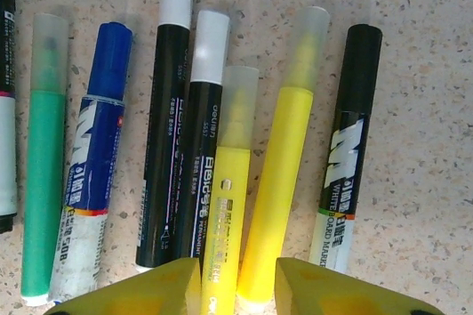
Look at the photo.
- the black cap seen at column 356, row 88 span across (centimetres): 1.4
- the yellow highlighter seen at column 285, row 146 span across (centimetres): 1.5
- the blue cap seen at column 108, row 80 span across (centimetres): 1.5
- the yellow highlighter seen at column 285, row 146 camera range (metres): 0.150
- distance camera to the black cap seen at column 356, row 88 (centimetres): 14.6
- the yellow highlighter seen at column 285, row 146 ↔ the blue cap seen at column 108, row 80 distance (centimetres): 8.3
